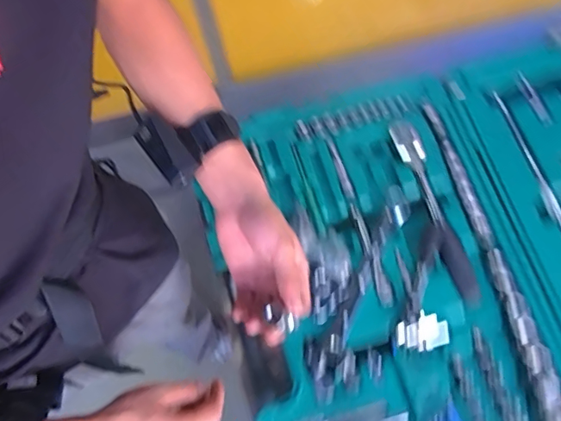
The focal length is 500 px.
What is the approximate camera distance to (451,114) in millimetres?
697

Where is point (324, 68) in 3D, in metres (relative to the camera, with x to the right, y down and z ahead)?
(0.062, -0.202, 0.709)

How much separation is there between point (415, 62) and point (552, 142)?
0.708 ft

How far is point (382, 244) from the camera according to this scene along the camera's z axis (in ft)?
2.048

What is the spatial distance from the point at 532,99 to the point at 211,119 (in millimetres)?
497

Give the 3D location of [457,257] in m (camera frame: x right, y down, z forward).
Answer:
(0.221, 0.059, 0.629)

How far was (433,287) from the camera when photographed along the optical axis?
0.620 meters

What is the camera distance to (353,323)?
59.6 cm

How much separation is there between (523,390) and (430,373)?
0.110m

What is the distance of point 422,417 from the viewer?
563 millimetres

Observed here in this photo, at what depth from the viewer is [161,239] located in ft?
1.648

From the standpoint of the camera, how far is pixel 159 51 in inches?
17.94

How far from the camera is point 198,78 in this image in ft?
1.565

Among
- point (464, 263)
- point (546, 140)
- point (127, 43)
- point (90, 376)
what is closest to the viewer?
point (127, 43)

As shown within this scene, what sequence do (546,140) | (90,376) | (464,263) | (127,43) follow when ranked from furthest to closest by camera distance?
(546,140), (464,263), (90,376), (127,43)

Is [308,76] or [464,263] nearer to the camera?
[464,263]

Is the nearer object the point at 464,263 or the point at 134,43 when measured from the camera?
the point at 134,43

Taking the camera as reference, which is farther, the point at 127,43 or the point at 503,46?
the point at 503,46

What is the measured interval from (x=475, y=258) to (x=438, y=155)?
0.144m

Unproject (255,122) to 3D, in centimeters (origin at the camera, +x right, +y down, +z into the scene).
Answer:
(-3.4, -11.9, 67.2)

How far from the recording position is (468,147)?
0.681m

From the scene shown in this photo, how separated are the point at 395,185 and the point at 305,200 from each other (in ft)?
0.391

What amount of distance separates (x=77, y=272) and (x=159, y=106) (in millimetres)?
171
